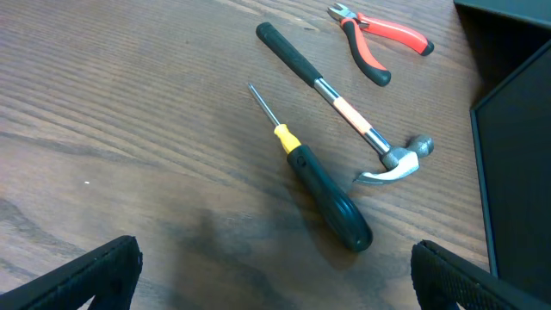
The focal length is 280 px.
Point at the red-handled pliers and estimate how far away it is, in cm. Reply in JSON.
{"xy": [356, 22], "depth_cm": 27.4}
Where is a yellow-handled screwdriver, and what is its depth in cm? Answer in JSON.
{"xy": [343, 218], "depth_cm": 16.9}
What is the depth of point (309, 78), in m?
0.23
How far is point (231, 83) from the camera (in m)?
0.23
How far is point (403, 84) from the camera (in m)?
0.25
